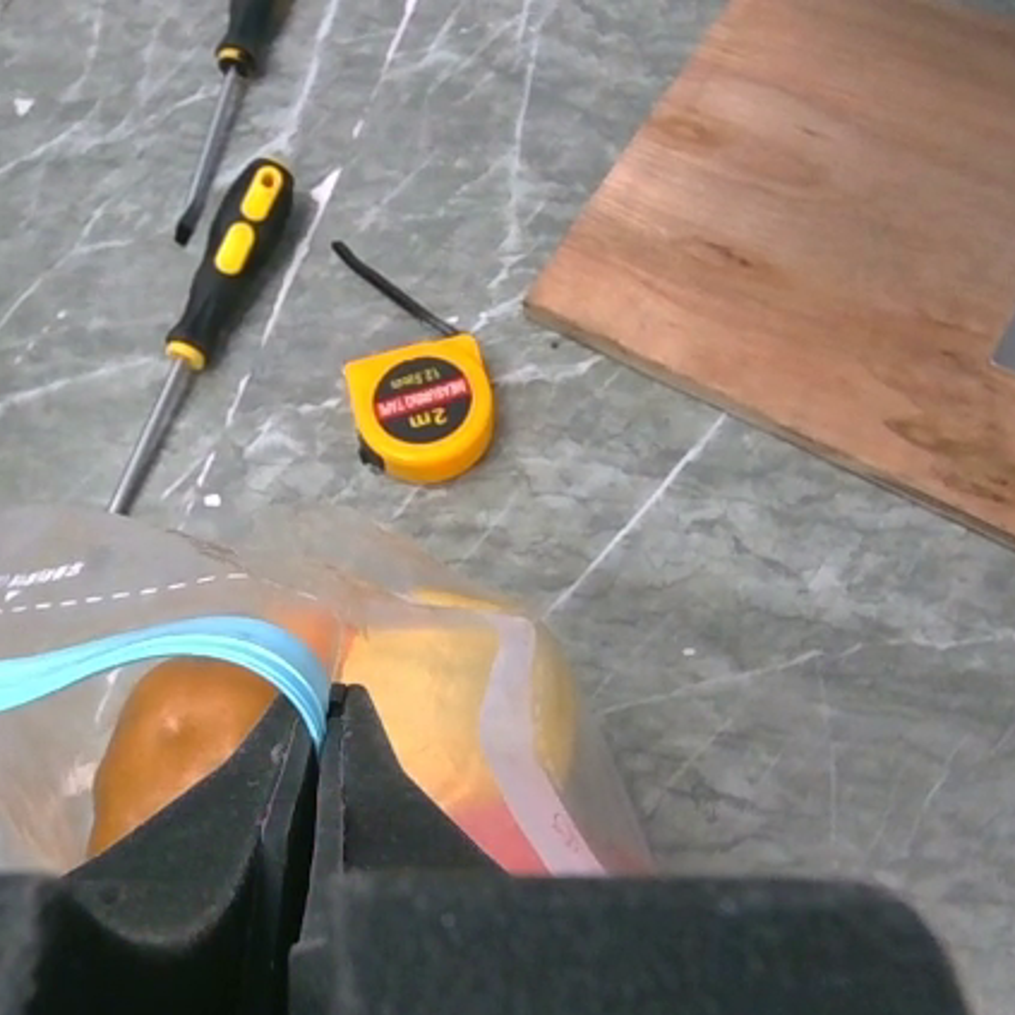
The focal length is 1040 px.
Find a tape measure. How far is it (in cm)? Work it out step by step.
Pixel: (418, 389)
Endpoints: (357, 429), (493, 398)
Size in pixels = sqrt((493 - 357)**2 + (429 - 398)**2) = 139 px
Physical size ~ 5.5 cm
Depth = focal length * physical size / size in pixels = 1040 * 5.5 / 139 = 41.2 cm
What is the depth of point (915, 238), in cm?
41.8
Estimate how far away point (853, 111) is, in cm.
44.3
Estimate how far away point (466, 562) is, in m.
0.414
